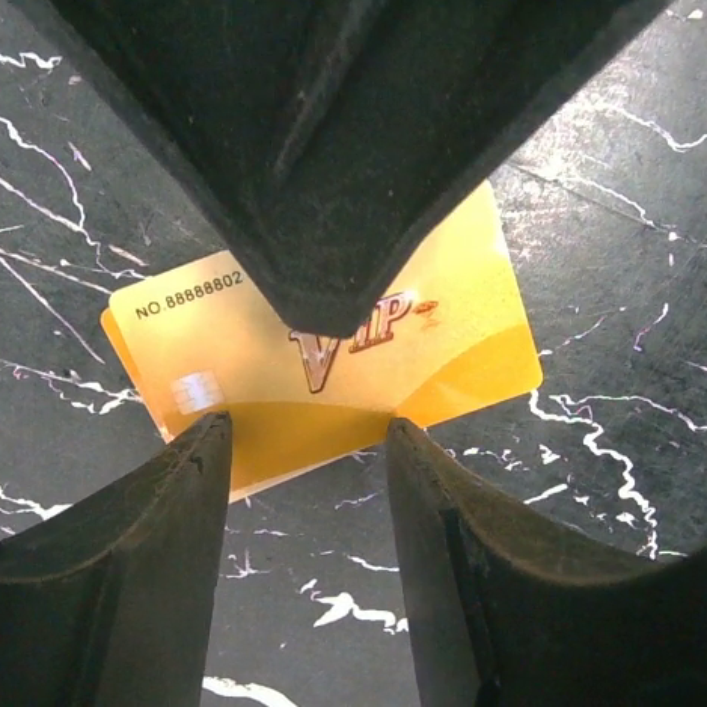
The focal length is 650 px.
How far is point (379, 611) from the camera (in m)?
0.181
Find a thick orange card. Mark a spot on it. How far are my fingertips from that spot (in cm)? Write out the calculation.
Where the fingertips would meet: pixel (304, 429), depth ~ 14.9 cm
Thick orange card: pixel (436, 359), depth ~ 14.7 cm
Ahead = object depth - fingertip depth = 14.7 - 14.9 = -0.2 cm
Right of the fingertips ~ 3.0 cm
Down from the fingertips ~ -1.6 cm
Total distance = sqrt(ahead**2 + right**2 + down**2) = sqrt((-0.2)**2 + 3.0**2 + (-1.6)**2) = 3.4 cm
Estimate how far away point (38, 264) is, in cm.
15.4
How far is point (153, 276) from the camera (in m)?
0.142
